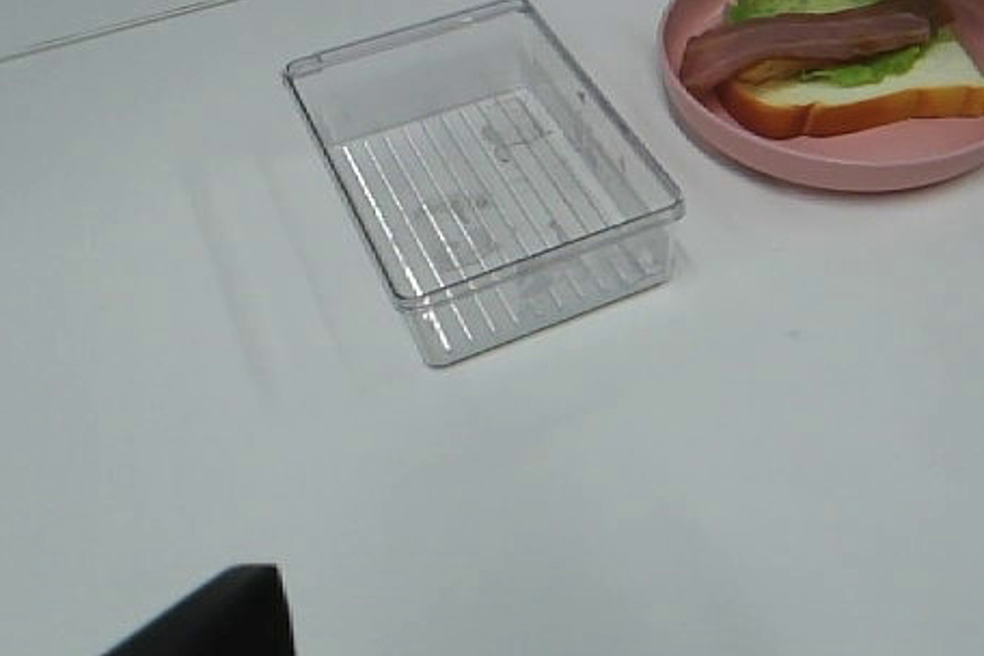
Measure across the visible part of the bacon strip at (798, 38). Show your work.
Real size ≈ 14.8 cm
Edges: (680, 67), (943, 4)
Size in pixels = √((943 − 680)² + (67 − 4)²) = 270 px
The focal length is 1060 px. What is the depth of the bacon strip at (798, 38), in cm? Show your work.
Depth = focal length × real size / size in pixels = 1060 × 14.8 / 270 = 58.1 cm
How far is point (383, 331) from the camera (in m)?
0.481
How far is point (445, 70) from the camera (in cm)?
57.2
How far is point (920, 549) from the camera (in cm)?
40.4
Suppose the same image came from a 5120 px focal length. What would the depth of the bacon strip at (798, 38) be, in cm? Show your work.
Depth = focal length × real size / size in pixels = 5120 × 14.8 / 270 = 280.7 cm
